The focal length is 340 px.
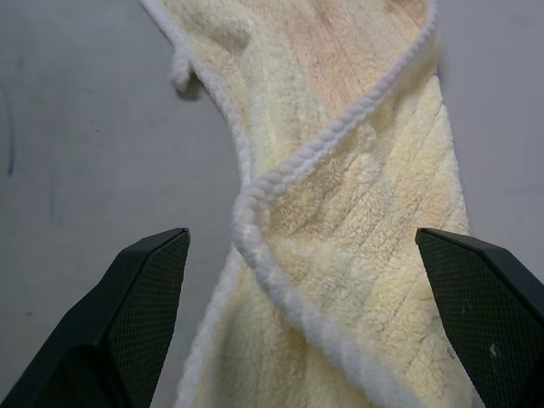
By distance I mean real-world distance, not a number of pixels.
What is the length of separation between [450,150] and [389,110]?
0.035m

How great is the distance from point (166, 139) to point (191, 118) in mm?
18

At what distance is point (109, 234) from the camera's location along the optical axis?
0.497ft

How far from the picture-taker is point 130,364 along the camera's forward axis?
0.208 feet

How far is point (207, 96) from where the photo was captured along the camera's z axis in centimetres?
18.1

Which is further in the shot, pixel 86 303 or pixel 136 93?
pixel 136 93

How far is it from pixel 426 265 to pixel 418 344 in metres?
0.032

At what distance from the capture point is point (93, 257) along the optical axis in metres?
0.148

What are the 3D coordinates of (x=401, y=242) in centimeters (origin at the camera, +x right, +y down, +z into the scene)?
(5.2, 1.5, 13.0)

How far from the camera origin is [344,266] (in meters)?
0.118

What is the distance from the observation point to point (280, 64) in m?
0.166

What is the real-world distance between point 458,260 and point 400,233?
0.169 feet

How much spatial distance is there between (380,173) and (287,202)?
5.1 cm

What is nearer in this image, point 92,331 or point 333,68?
point 92,331

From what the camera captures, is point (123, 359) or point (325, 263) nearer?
point (123, 359)

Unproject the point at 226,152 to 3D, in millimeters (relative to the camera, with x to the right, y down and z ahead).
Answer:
(-21, -26, 170)

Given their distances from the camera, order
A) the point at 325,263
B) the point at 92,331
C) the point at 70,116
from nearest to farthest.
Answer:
1. the point at 92,331
2. the point at 325,263
3. the point at 70,116

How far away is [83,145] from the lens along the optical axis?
0.162 meters

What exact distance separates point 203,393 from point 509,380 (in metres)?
0.092

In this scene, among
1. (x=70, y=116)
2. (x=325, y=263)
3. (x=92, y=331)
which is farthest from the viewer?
(x=70, y=116)

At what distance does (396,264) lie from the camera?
0.406 feet

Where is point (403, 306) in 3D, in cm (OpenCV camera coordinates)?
(4.7, 3.6, 11.6)

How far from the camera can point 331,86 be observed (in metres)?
0.168
